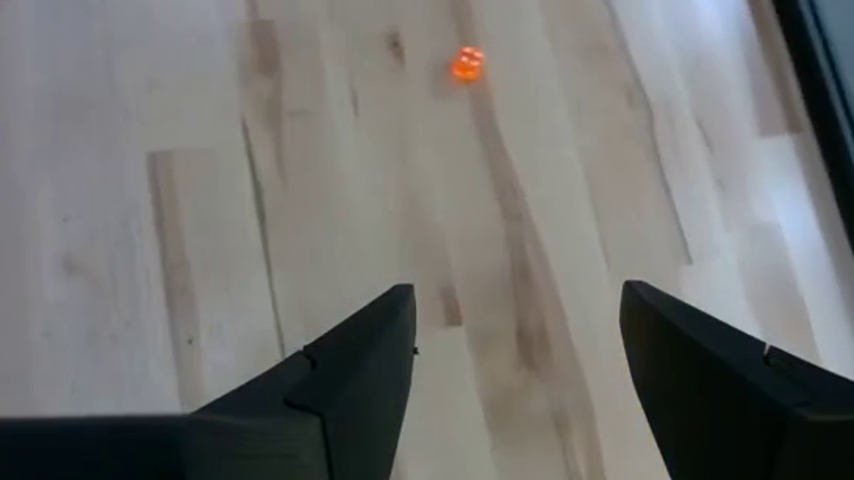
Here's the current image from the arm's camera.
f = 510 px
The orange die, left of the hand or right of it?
left

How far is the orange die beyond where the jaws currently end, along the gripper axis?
19.7 cm

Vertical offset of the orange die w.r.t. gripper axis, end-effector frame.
up by 4.2 cm

